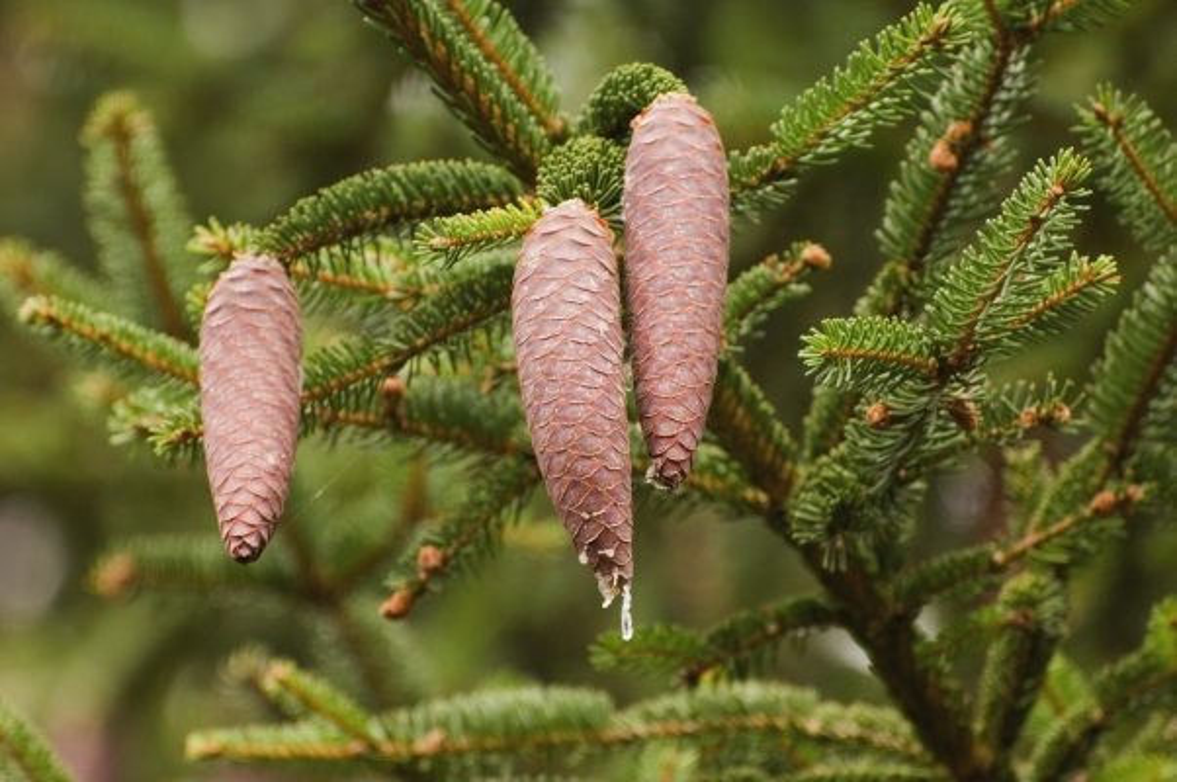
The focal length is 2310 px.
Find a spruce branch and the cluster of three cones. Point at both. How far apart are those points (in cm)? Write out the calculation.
Spruce branch: at (575, 730), depth: about 88.1 cm
Cluster of three cones: at (540, 337), depth: about 63.4 cm
Difference across the image: about 14.4 cm
Depth difference = 88.1 - 63.4 = 24.7 cm
Total distance = sqrt(difference across the image^2 + depth difference^2) = sqrt(14.4^2 + 24.7^2) = 28.6 cm
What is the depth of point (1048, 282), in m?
0.69
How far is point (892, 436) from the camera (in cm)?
73.2
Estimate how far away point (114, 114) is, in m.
1.01
